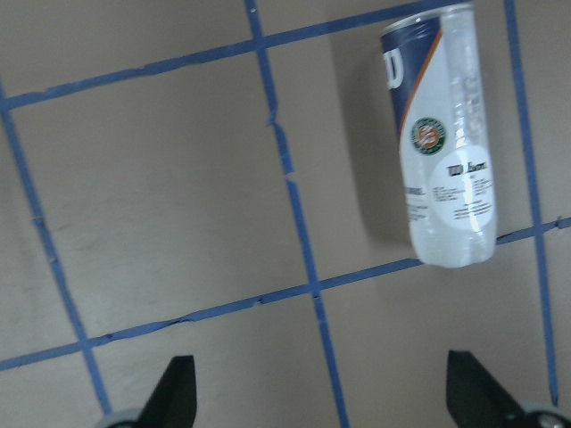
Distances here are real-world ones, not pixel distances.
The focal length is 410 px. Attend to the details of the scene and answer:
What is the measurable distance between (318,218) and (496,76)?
0.220 metres

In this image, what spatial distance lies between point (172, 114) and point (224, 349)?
24.1 centimetres

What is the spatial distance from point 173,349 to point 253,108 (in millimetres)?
256

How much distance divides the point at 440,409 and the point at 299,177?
0.306 metres

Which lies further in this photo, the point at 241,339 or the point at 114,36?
the point at 241,339

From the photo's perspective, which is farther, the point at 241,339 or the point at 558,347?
the point at 558,347

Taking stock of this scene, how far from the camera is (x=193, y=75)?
14.83 inches

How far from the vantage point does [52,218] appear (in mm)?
390

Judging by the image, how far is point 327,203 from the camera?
40.8cm

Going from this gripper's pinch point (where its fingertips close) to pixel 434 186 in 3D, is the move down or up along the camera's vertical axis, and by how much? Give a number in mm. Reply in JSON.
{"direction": "up", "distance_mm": 80}

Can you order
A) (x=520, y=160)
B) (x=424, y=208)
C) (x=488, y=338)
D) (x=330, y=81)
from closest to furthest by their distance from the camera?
(x=424, y=208) < (x=330, y=81) < (x=520, y=160) < (x=488, y=338)

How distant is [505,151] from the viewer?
41.2 cm

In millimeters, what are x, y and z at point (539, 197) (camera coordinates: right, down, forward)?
(256, -14, 423)

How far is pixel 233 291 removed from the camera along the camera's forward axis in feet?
1.367

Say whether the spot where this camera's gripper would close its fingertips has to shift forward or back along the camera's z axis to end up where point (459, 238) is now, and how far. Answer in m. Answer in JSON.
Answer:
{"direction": "forward", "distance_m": 0.191}

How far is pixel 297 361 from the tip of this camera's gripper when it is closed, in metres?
0.294

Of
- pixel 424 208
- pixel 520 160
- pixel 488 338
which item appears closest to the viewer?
pixel 424 208

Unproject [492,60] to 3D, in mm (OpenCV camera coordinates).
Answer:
(194, -145, 394)

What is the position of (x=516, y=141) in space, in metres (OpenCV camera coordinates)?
(0.225, -0.070, 0.411)

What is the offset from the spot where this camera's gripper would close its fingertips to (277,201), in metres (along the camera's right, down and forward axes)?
(-0.023, -0.069, 0.244)

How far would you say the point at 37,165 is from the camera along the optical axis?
38.0 cm

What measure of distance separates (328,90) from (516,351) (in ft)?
1.147

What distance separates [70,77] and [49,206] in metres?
0.121

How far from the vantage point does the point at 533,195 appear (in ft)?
1.386

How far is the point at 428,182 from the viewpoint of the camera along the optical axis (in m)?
0.345

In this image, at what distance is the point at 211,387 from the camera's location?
1.423ft

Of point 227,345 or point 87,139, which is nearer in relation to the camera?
point 87,139
